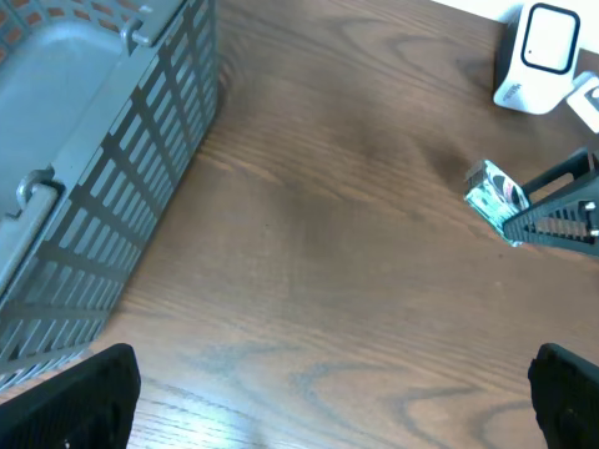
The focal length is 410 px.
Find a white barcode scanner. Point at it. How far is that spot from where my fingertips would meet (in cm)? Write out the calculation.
Where the fingertips would meet: at (326, 367), depth ≈ 9.5 cm
White barcode scanner: at (537, 54), depth ≈ 52.8 cm
Forward = object depth - fingertip depth = 52.8 - 9.5 = 43.3 cm
Right of the fingertips ≈ 27.2 cm
Down from the fingertips ≈ -25.7 cm
Straight-line distance = √(forward² + right² + down²) = √(43.3² + 27.2² + (-25.7)²) = 57.2 cm
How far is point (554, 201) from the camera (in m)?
0.317
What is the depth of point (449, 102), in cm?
57.4
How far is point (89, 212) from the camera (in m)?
0.276
